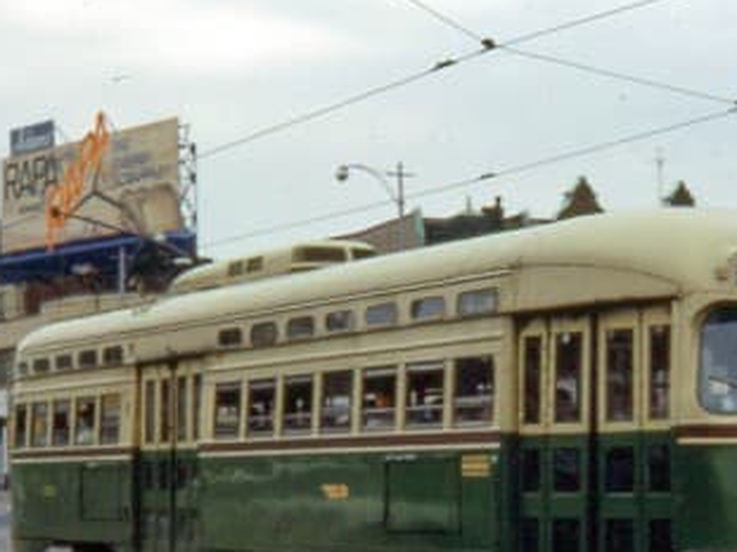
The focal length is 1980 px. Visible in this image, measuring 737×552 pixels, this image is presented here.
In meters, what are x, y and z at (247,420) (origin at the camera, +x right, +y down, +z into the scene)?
(-1.01, 1.21, 16.67)

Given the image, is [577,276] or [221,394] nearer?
[577,276]

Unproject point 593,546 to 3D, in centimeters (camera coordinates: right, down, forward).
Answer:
(141, 169, 1228)

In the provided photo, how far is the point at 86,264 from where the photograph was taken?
260 ft

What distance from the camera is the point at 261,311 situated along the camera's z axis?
54.3 feet

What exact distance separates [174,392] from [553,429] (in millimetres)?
6291

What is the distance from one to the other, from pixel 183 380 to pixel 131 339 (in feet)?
3.75

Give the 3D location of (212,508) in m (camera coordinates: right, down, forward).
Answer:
(-1.35, 2.01, 17.14)

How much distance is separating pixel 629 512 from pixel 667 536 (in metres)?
0.39

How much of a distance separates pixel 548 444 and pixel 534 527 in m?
0.55

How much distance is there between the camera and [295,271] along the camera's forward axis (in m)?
17.4

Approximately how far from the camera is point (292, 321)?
629 inches

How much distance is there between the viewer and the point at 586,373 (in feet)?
41.1

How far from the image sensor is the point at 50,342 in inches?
841

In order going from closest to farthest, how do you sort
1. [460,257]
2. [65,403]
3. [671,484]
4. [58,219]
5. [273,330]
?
[671,484] → [460,257] → [273,330] → [65,403] → [58,219]

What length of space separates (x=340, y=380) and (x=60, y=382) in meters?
6.45

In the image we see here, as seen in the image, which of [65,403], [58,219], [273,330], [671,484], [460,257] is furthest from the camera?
[58,219]

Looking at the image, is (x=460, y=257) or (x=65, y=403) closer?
(x=460, y=257)

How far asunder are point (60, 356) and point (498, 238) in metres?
8.45

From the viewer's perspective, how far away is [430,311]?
14.1 m

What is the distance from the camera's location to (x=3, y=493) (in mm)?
76163

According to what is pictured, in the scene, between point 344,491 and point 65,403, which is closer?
point 344,491

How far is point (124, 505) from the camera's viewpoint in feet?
62.5
